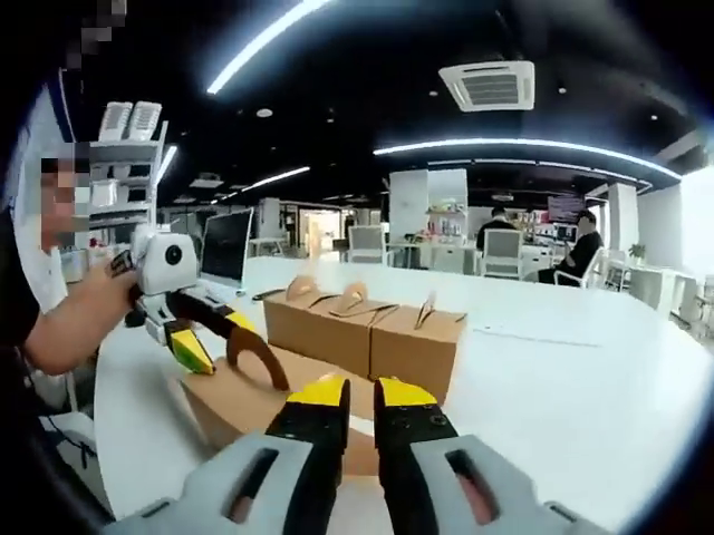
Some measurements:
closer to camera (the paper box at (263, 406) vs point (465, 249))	paper box at (263, 406)
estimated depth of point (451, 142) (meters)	3.19
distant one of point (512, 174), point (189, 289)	point (512, 174)
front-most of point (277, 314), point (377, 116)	point (277, 314)
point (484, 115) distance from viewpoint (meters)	2.30
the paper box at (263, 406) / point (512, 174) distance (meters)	5.98
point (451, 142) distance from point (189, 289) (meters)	3.98
